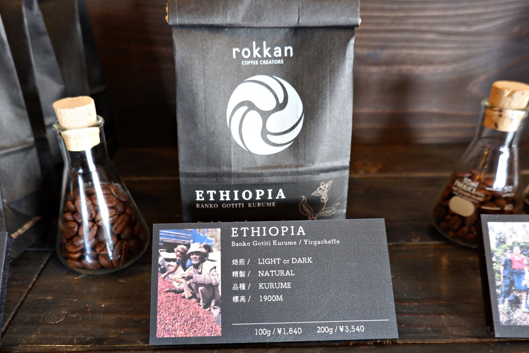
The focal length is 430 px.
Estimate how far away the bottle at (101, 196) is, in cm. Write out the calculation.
Edges: (87, 95), (92, 274)
Actual span ≈ 9.7 cm
Apparent span = √((92 - 87)² + (274 - 95)²) = 179 px
Depth = focal length · actual span / apparent span = 430 · 9.7 / 179 = 23.3 cm
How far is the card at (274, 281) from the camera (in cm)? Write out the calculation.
Edges: (152, 285), (391, 278)
Actual span ≈ 11.2 cm
Apparent span = √((391 - 152)² + (285 - 278)²) = 239 px
Depth = focal length · actual span / apparent span = 430 · 11.2 / 239 = 20.2 cm
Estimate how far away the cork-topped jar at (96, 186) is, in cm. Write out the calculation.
Edges: (88, 96), (93, 274)
Actual span ≈ 9.6 cm
Apparent span = √((93 - 88)² + (274 - 96)²) = 178 px
Depth = focal length · actual span / apparent span = 430 · 9.6 / 178 = 23.2 cm
